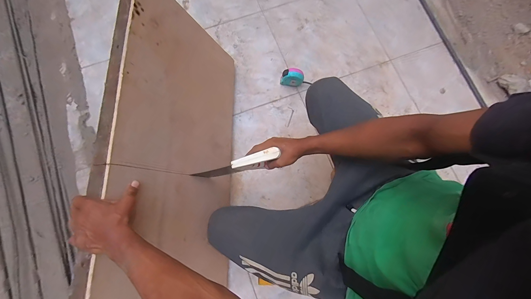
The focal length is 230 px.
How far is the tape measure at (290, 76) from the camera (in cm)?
84.3
